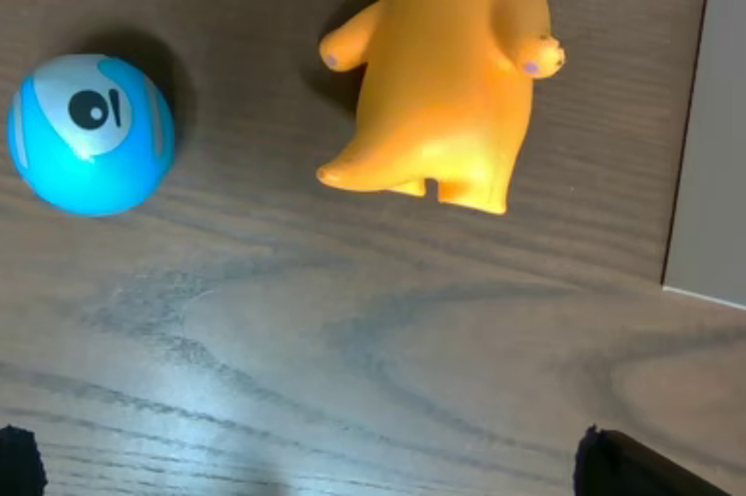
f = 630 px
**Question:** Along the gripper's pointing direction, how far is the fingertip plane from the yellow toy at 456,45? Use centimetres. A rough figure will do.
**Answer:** Approximately 14cm.

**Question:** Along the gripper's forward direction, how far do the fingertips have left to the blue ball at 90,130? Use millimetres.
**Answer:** Around 131mm forward.

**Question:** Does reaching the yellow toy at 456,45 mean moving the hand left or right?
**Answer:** That's right.

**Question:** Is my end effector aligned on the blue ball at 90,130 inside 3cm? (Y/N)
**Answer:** N.

